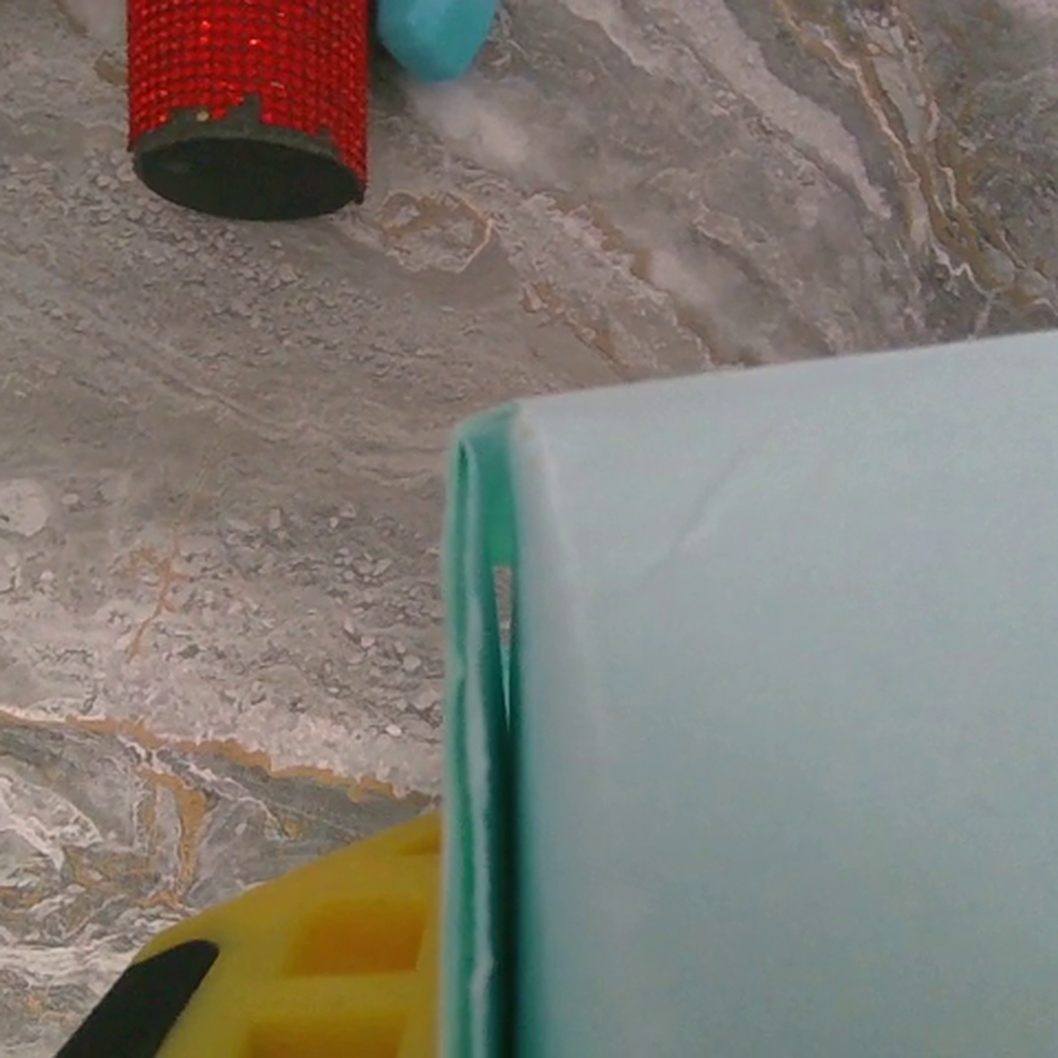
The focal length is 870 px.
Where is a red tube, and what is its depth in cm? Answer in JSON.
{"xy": [247, 100], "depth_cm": 13.0}
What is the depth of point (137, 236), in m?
0.161
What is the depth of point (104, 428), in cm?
15.9
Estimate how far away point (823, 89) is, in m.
0.197
